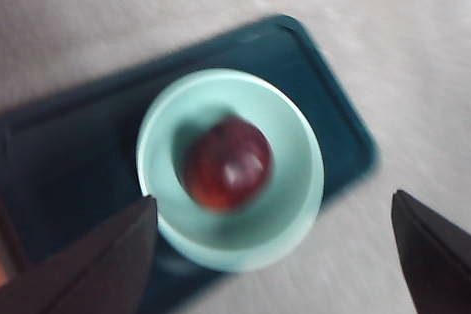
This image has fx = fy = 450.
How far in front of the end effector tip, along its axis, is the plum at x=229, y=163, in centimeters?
15.4
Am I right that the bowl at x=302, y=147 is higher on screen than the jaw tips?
Yes
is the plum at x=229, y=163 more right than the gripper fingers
No
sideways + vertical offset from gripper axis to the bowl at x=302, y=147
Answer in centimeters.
right 1.8, down 7.8
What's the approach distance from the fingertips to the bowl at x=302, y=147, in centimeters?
18.8
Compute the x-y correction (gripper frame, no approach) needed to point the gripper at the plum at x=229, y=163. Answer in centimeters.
left 3.1, down 7.2
